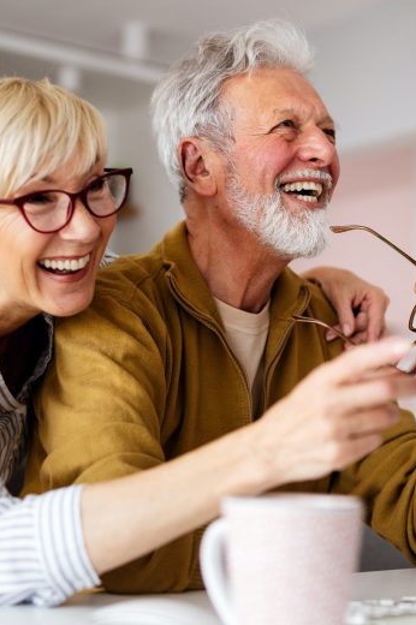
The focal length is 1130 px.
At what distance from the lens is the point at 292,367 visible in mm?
1561

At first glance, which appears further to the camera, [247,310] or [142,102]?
[142,102]

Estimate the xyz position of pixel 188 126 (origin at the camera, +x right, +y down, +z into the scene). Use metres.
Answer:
(-0.03, -0.28, 1.68)

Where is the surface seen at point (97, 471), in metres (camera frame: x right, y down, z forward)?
(-0.10, 0.15, 1.07)

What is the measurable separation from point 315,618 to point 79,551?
276mm

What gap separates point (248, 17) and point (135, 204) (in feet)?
4.37

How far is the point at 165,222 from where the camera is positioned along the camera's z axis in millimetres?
6201

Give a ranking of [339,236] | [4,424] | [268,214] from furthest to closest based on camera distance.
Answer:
1. [339,236]
2. [268,214]
3. [4,424]

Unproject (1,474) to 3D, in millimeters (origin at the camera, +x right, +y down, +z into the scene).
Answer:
(-244, 191, 1349)

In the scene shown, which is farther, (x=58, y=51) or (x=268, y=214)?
(x=58, y=51)

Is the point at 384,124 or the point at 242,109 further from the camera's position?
the point at 384,124

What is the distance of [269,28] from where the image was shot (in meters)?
1.65

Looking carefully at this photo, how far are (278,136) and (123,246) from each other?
4.88 metres

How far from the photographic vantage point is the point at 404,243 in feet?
19.4

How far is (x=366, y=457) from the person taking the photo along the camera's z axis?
1457 millimetres

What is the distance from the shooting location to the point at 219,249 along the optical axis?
1.61m

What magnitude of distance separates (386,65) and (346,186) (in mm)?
977

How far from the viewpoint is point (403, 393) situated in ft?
2.53

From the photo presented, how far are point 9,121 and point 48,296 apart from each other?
190mm

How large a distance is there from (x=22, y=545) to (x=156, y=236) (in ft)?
17.7

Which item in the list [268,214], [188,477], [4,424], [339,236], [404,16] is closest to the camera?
[188,477]

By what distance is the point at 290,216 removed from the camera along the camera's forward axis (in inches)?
62.7

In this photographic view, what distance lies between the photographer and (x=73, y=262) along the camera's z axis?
1235mm
